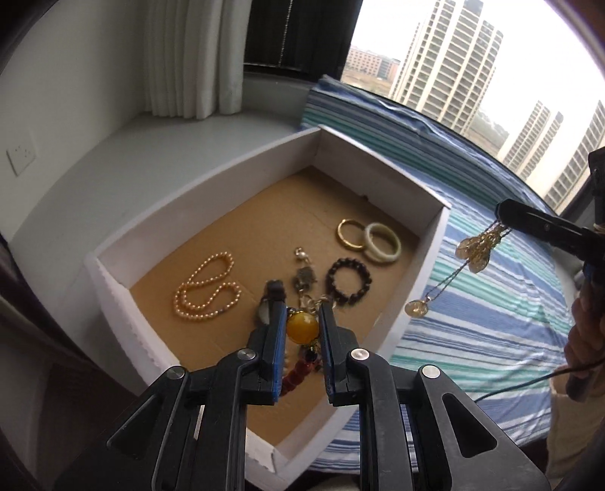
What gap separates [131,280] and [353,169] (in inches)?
17.67

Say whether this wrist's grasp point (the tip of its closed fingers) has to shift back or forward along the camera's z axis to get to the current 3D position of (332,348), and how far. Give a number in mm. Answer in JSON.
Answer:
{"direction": "back", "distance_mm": 48}

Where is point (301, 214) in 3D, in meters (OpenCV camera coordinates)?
(0.001, -0.065, 0.415)

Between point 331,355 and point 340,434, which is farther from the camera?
point 340,434

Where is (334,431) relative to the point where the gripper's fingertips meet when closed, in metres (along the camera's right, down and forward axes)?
(0.028, 0.115, 0.018)

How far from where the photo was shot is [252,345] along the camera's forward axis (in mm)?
85

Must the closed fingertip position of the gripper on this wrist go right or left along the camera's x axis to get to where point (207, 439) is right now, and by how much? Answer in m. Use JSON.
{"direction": "left", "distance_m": 0.023}

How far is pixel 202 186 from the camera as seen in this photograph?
0.294 meters

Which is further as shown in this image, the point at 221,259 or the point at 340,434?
the point at 221,259

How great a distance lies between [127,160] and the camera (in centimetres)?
44.5

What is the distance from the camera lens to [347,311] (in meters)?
0.322

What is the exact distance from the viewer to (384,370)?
0.067m

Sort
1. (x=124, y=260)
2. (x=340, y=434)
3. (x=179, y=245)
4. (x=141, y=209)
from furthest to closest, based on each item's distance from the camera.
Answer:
(x=141, y=209)
(x=179, y=245)
(x=124, y=260)
(x=340, y=434)

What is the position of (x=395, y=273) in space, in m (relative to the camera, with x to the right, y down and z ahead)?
(0.164, 0.039, 0.377)

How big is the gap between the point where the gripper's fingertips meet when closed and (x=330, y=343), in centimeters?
4.7

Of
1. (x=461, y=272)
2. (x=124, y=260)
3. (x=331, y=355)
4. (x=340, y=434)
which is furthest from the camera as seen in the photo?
(x=461, y=272)

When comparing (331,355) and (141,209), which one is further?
(141,209)

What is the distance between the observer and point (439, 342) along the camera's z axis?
0.316 metres

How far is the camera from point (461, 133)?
648 millimetres

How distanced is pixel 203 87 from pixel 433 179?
75.1cm

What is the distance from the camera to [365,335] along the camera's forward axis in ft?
1.000

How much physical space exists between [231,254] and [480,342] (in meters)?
0.481

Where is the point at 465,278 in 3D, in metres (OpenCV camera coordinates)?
(0.354, 0.059, 0.407)

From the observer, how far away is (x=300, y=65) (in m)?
0.624

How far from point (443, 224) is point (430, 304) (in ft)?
0.455

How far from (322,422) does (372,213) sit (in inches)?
15.29

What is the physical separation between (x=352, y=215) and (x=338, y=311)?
200 millimetres
